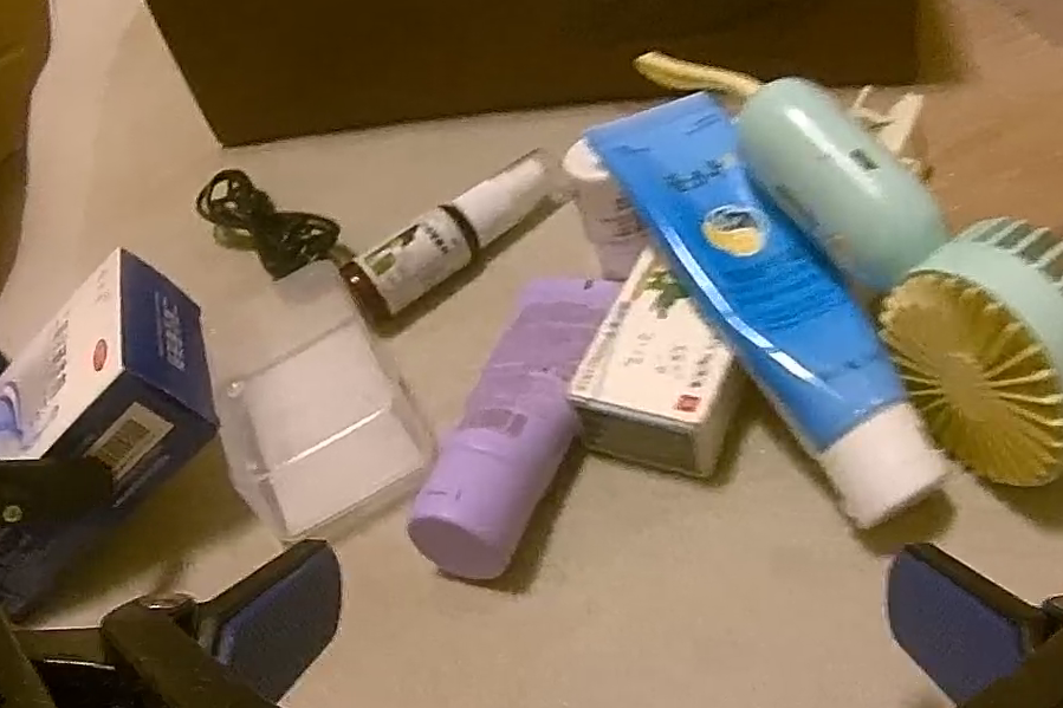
Q: How far is the purple tube from where the picture was taken? Report lengths in centimetres.
A: 23.3
Q: Width across the purple tube, please. Report lengths in centimetres.
A: 3.3
